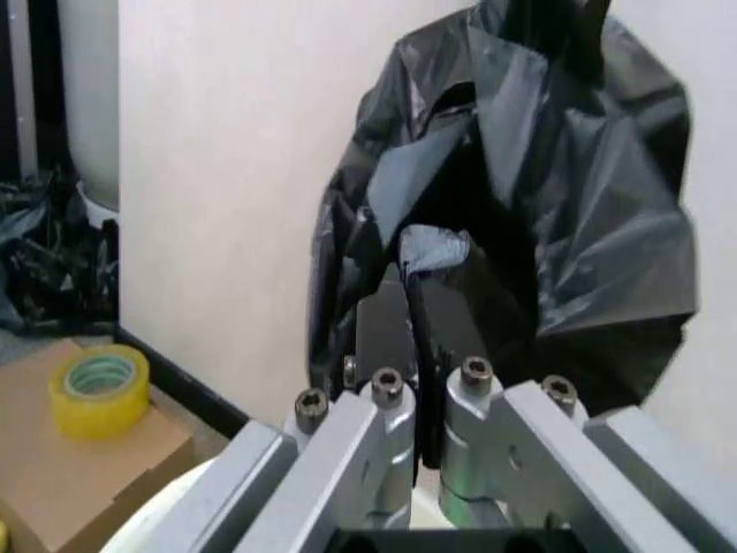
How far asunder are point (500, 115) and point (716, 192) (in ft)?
1.035

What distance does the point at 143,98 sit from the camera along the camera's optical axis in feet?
1.993

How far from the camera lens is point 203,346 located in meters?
0.649

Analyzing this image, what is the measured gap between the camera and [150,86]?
59.7 cm

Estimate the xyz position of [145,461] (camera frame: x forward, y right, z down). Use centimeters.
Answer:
(51.5, -30.0, 19.3)

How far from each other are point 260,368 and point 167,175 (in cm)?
28.3

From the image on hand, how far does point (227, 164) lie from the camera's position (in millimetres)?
560

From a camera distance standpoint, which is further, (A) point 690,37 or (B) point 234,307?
(B) point 234,307

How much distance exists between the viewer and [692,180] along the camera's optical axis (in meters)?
0.342

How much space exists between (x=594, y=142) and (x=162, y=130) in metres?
0.626

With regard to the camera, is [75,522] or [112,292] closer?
[75,522]

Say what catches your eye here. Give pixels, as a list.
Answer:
- garbage bag (461, 247)

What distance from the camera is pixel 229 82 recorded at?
53.3 centimetres

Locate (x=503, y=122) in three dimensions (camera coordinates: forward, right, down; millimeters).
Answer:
(164, 63, -51)

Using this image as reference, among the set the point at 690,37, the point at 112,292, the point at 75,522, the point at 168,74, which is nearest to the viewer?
the point at 690,37

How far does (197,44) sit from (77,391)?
0.422 metres

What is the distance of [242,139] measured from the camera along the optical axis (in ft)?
1.776

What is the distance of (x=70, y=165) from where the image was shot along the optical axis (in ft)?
3.278
